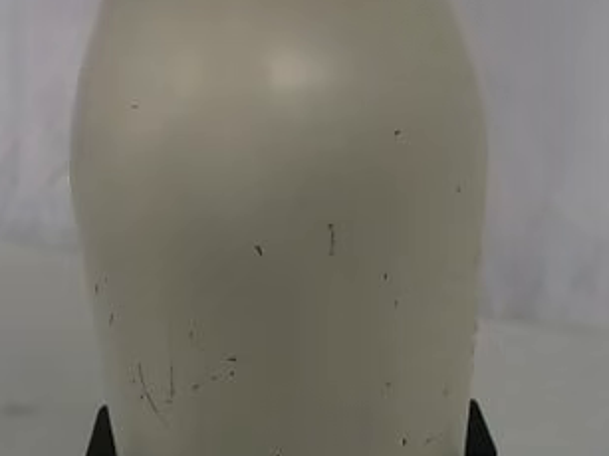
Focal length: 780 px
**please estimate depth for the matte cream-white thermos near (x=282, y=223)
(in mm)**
109 millimetres, roughly.

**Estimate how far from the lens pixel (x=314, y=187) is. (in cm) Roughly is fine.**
It's roughly 11 centimetres from the lens.

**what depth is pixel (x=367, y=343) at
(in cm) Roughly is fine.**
Roughly 12 centimetres.

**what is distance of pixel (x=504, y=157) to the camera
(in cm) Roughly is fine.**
Maybe 50 centimetres.

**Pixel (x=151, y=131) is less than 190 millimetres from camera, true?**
yes

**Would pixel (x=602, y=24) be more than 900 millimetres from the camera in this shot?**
no

